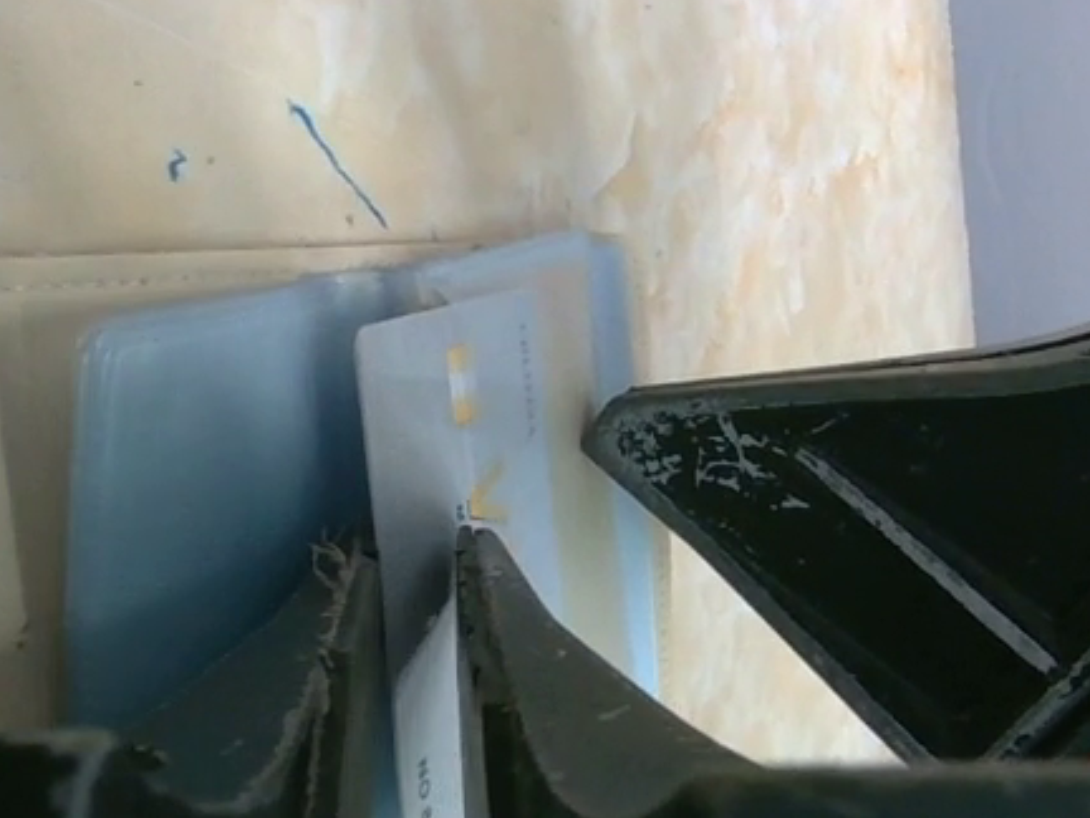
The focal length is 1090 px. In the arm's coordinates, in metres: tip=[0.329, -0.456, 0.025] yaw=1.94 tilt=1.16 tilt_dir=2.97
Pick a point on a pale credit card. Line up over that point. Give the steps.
Pale credit card: pixel (452, 382)
Spot straight below the gripper: (404, 550)
Offset right in the picture ≈ 0.011 m
Offset up in the picture ≈ 0.024 m
Picture right, in the arm's axes = (cos(yaw), sin(yaw)) = (cos(1.94), sin(1.94)) = (-0.361, 0.933)
Picture up, in the arm's axes = (-sin(yaw), cos(yaw)) = (-0.933, -0.361)
Move = offset right × picture right + offset up × picture up = 0.011 × (-0.361, 0.933) + 0.024 × (-0.933, -0.361) = (-0.026, 0.002) m
Target = tip + move = (0.329, -0.456) + (-0.026, 0.002) = (0.303, -0.454) m
Distance to move = √((-0.026)² + 0.002²) = 0.026 m
Lined up to begin with (within 0.02 m)? 0.026 ≥ 0.02, so no
